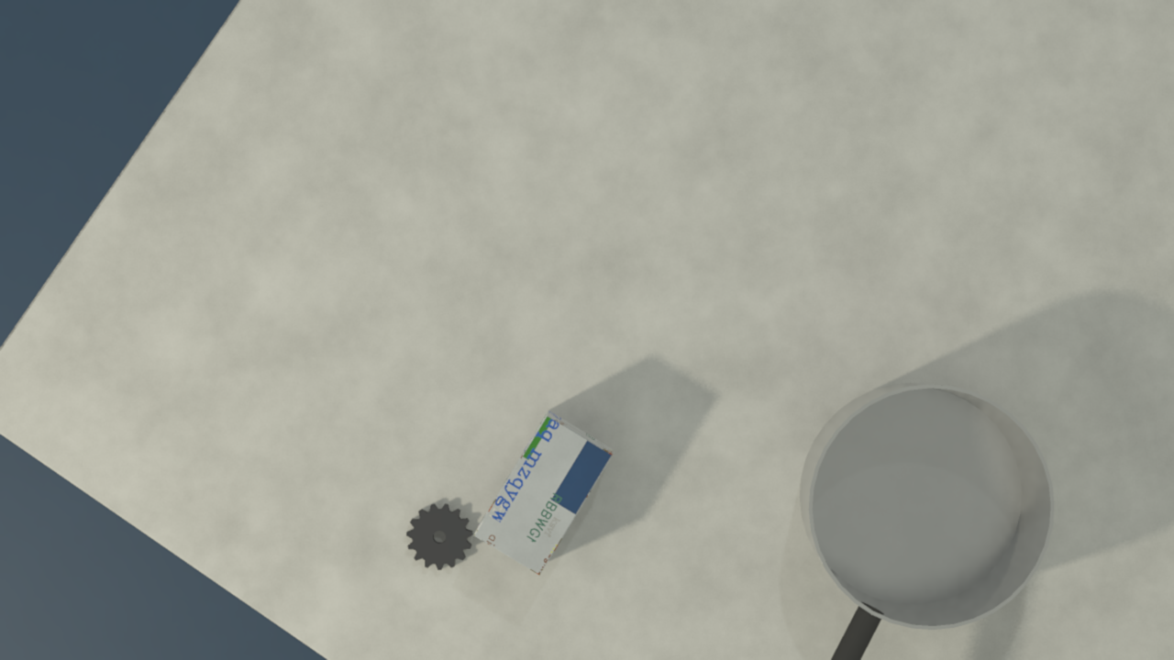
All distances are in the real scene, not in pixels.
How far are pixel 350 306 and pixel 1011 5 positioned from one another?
0.624 metres

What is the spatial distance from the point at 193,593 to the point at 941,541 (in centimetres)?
99.3

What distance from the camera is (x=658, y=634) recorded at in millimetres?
2028

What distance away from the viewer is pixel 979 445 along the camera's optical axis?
202.2cm

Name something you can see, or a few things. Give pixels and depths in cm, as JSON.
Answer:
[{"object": "gear", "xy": [436, 548], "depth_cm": 201.7}]

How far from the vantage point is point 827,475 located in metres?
2.022

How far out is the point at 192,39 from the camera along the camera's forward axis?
2654 millimetres

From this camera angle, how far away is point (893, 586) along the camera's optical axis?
6.639 ft

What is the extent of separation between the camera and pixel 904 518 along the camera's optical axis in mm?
2023

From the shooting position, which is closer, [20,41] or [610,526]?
[610,526]

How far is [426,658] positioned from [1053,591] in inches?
21.40

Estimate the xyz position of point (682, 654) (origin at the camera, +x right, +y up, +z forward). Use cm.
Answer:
(8.3, -28.1, 202.9)

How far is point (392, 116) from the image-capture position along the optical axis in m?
2.022

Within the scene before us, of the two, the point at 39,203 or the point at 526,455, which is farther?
the point at 39,203

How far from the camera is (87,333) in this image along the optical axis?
2.024m

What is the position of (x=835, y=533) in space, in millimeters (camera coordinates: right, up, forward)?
(214, -175, 2023)

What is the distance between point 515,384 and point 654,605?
0.225m
